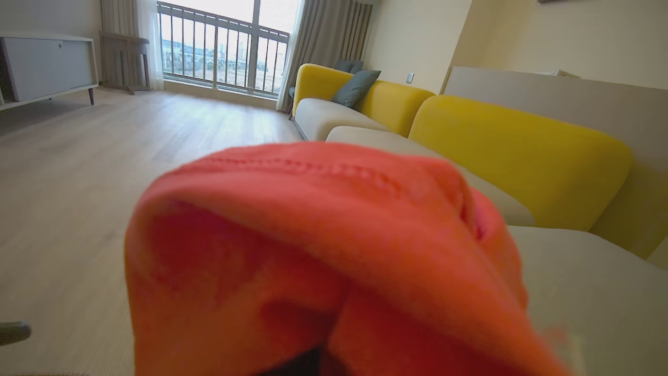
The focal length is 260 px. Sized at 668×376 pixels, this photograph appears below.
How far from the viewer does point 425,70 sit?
2369 millimetres

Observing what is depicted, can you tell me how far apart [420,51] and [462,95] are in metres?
0.819

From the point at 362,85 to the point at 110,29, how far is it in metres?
2.859

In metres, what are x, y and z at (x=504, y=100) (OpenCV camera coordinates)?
(1.067, -0.545, 1.585)

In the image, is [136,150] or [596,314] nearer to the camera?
[596,314]

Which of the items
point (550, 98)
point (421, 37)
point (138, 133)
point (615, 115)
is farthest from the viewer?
point (421, 37)

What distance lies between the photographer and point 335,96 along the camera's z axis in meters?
2.826

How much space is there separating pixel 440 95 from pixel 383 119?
519 mm

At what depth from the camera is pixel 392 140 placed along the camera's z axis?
4.831 ft

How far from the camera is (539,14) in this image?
1.764 m

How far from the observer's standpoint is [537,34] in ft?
5.809

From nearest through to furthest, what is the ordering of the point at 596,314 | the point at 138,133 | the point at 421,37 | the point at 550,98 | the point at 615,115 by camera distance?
the point at 596,314
the point at 615,115
the point at 550,98
the point at 138,133
the point at 421,37

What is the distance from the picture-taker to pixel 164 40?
3.210m

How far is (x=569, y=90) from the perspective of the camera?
1.245 metres

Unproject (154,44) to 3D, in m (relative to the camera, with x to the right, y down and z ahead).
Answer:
(-2.134, -1.713, 3.002)

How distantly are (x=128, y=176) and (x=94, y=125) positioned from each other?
0.918m

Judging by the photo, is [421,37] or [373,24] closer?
[421,37]

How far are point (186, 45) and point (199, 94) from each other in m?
0.638

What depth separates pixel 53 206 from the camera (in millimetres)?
929

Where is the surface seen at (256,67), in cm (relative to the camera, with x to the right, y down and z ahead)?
(-110.9, -172.8, 369.7)

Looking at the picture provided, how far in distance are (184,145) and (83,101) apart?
1.322 meters

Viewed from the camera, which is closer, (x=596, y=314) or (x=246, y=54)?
(x=596, y=314)

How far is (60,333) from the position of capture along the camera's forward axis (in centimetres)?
56.0
